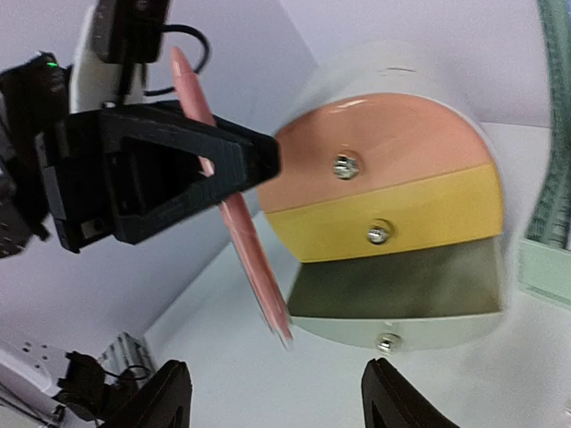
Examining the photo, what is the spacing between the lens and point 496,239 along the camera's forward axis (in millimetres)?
242

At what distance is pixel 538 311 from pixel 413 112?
0.812ft

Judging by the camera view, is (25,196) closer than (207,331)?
Yes

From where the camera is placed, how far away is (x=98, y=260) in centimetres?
52.0

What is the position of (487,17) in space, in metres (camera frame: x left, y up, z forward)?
(-0.317, 0.306, 0.361)

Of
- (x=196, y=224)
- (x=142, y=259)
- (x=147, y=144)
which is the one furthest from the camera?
(x=196, y=224)

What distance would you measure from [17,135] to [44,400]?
0.660 meters

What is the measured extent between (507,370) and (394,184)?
216 millimetres

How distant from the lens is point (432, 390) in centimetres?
26.1

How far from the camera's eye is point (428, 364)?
28.2 centimetres

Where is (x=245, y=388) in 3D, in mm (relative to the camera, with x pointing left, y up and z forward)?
(52, -233, 377)

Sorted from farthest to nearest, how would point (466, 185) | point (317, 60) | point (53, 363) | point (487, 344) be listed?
point (317, 60) → point (53, 363) → point (487, 344) → point (466, 185)

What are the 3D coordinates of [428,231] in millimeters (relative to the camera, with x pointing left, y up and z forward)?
(-128, -16, 265)

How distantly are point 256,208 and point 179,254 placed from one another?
197 millimetres

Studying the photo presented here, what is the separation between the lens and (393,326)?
0.257 m

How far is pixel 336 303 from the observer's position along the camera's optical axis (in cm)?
29.4

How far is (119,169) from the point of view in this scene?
13.5cm

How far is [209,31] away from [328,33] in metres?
0.259

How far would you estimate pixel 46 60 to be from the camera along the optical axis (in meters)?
0.156

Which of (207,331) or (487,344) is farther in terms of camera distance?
(207,331)

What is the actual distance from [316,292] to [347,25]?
0.544m

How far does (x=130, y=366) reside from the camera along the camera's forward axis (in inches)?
19.47

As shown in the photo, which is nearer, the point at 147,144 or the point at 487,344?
the point at 147,144
